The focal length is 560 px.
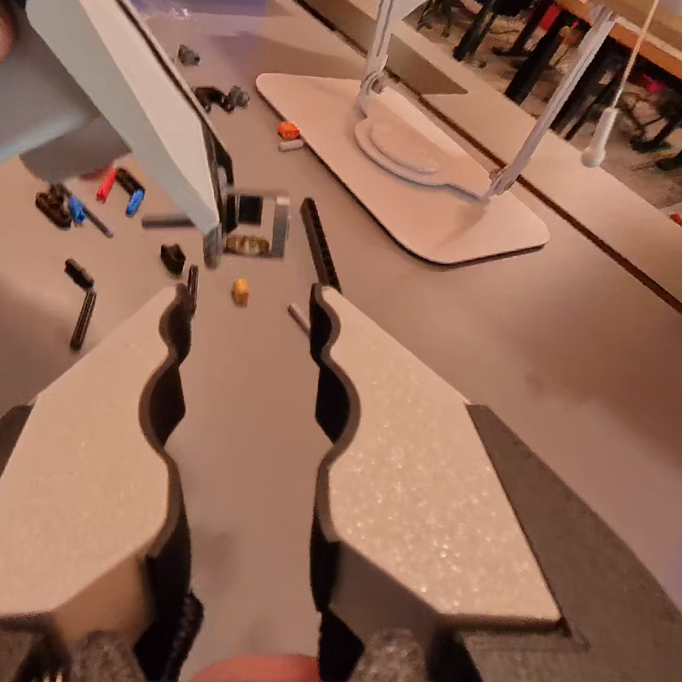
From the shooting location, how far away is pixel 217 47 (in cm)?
45.6

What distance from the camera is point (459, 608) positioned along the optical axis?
2.61 inches

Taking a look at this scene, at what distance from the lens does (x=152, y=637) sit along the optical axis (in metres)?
0.16

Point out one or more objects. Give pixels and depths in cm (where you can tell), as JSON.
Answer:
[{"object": "white book stand", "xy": [416, 167], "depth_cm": 43.0}, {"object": "assembly", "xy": [260, 225]}]

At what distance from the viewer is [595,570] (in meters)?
0.07

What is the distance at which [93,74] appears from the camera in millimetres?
120

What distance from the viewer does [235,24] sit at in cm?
50.6

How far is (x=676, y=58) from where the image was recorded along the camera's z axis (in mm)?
1475
